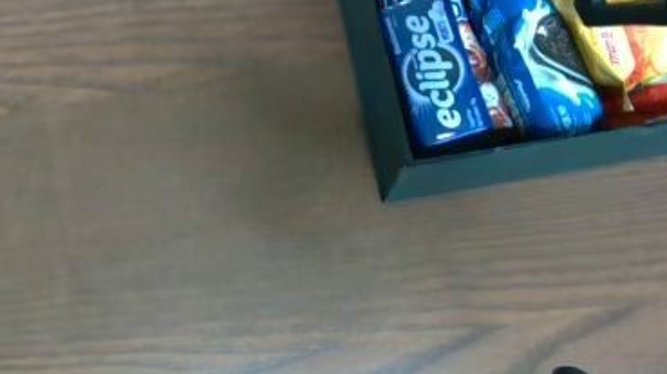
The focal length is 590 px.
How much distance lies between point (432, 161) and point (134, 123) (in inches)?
7.70

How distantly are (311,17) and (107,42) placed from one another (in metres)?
0.139

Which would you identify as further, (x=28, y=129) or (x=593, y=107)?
(x=28, y=129)

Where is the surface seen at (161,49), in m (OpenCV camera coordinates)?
(-0.115, -0.092, 0.383)

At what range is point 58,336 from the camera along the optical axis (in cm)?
33.4

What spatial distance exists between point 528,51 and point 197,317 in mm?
236

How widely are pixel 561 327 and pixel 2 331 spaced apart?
0.329 meters

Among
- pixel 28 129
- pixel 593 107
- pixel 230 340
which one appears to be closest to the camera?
pixel 593 107

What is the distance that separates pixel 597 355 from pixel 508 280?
0.061 metres

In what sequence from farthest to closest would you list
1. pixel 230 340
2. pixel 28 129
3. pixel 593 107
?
pixel 28 129 → pixel 230 340 → pixel 593 107

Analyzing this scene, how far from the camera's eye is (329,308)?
34.6cm

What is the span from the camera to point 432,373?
340 millimetres

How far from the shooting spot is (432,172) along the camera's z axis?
306 mm

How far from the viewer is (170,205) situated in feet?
1.172

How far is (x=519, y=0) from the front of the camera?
1.075ft

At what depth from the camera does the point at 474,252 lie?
35.8cm

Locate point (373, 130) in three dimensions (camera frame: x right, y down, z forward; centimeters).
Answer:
(2.2, -3.3, 35.2)

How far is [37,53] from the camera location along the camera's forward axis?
1.241 ft

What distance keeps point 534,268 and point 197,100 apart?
23.0 centimetres

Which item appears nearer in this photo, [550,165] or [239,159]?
[550,165]

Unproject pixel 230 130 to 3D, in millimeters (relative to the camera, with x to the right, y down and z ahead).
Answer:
(-67, -36, 371)

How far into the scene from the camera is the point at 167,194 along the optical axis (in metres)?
0.359
